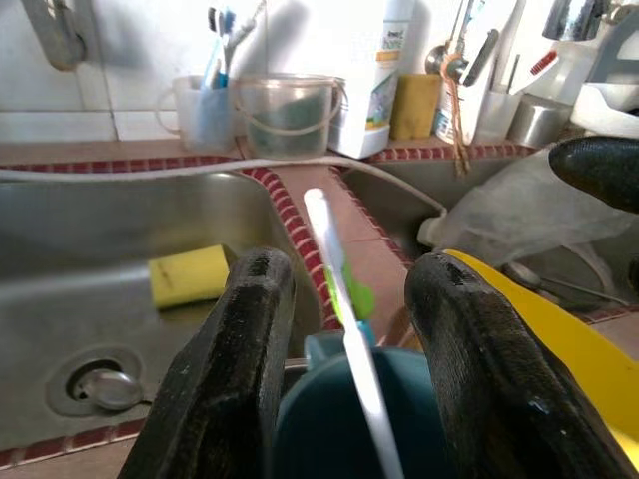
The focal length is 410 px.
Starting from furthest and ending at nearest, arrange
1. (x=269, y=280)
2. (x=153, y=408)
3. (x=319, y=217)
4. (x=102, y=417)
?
(x=102, y=417), (x=319, y=217), (x=269, y=280), (x=153, y=408)

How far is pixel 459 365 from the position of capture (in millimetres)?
71

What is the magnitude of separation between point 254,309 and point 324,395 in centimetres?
7.5

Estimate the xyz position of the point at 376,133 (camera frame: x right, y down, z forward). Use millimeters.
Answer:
(70, -134, 512)

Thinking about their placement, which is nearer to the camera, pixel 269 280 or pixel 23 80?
pixel 269 280

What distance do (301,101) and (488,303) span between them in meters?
0.40

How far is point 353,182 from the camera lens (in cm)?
52.6

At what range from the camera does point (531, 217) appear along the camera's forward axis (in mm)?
552

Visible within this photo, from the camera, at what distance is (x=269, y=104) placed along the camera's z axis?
1.412ft

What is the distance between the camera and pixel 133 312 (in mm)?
470

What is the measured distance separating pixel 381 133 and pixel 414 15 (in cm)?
17.2

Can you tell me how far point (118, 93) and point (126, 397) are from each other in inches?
13.44

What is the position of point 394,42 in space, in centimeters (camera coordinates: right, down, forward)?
(8.4, -22.5, 46.0)

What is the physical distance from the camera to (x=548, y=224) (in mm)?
542

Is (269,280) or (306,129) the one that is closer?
(269,280)

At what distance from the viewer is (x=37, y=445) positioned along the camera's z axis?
19.1cm

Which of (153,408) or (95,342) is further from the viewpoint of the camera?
(95,342)

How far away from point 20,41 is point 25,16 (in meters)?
0.03

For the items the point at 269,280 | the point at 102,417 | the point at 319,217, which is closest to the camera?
the point at 269,280

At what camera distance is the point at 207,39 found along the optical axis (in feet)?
1.55

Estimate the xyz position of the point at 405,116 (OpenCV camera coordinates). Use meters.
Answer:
(0.121, -0.176, 0.578)

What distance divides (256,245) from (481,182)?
370mm

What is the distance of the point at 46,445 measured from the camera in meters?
0.19
